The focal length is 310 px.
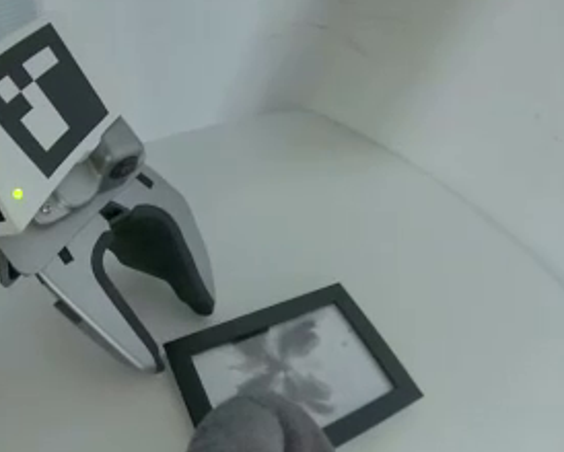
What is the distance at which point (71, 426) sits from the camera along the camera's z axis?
14.1 centimetres

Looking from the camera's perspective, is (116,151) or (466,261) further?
(466,261)

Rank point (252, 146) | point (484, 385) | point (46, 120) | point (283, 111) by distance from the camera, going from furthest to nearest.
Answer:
point (283, 111)
point (252, 146)
point (484, 385)
point (46, 120)

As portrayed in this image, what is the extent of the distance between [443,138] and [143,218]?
1.419 feet

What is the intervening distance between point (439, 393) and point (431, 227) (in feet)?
0.711

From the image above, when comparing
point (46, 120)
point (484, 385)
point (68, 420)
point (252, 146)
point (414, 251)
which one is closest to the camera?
point (46, 120)

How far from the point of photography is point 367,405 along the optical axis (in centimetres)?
18.2

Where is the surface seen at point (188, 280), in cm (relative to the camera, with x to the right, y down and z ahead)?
(-6.8, 3.7, 21.7)

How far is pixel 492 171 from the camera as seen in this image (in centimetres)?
41.1

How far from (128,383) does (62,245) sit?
0.338 ft

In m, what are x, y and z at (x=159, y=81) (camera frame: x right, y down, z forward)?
(-0.186, -0.243, 0.491)

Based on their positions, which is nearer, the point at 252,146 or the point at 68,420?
the point at 68,420

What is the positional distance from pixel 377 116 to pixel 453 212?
0.688 ft

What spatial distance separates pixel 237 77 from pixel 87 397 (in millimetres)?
569

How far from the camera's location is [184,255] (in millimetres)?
214

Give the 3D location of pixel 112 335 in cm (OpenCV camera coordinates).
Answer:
(-9.6, 5.7, 15.1)

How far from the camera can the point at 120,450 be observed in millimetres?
138

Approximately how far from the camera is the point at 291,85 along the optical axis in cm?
64.7

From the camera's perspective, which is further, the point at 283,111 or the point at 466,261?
the point at 283,111

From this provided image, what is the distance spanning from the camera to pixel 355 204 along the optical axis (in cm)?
38.2

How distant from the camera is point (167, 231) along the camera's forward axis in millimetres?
210

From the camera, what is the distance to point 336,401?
0.602 ft

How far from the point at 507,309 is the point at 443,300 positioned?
0.084 m
